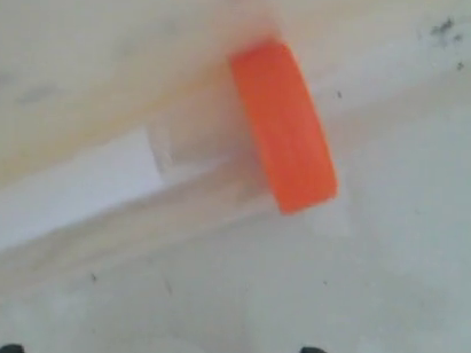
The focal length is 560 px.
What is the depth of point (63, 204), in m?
0.144
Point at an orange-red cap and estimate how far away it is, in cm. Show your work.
Position in the image: (271, 83)
Edges: (258, 45), (312, 204)
Size in the image = √((312 − 258)² + (204 − 45)²) = 168 px
Physical size ≈ 3.4 cm
Depth = focal length × physical size ÷ size in the image = 560 × 3.4 ÷ 168 = 11.3 cm
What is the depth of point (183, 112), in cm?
13.4
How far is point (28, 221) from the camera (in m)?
0.146
